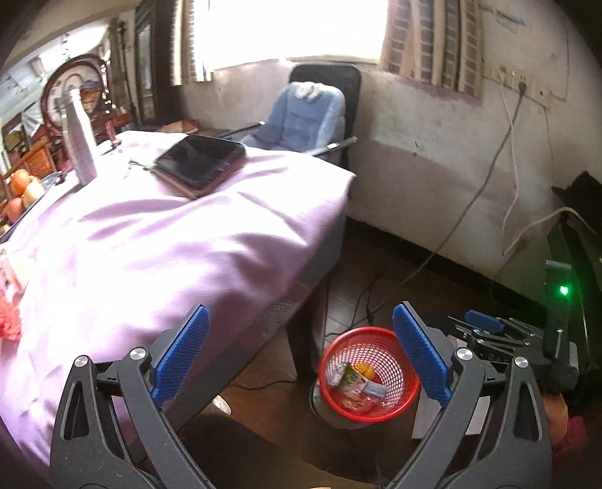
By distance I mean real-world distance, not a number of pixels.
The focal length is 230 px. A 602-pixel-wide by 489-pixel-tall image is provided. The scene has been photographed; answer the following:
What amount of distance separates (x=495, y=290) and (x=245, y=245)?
1313 mm

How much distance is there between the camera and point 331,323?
3.072 feet

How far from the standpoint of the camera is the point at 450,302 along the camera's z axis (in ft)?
3.101

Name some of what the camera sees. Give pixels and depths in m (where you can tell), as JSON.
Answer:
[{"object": "metal bottle", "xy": [81, 147]}, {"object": "dark tablet", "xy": [199, 160], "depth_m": 0.251}, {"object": "red mesh basket", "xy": [395, 410]}, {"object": "table", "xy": [324, 263], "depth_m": 0.275}, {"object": "lilac cloth", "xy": [169, 245], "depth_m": 0.156}]

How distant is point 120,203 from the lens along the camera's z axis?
224 millimetres

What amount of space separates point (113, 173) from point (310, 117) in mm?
711

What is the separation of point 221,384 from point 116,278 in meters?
0.136

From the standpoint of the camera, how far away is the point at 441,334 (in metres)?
0.078

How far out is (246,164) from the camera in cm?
24.9

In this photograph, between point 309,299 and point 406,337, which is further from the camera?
point 309,299

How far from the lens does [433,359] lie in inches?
2.65

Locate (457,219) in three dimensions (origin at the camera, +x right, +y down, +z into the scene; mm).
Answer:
(689, -95, 857)

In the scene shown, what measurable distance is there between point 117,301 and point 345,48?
104.1 centimetres

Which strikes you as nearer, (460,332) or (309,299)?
(460,332)

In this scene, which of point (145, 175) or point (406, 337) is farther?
point (145, 175)

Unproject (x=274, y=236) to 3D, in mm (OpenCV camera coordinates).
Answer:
(-20, -3, 166)

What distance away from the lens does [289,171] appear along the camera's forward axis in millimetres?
228

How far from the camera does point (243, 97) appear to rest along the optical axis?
1.134 m
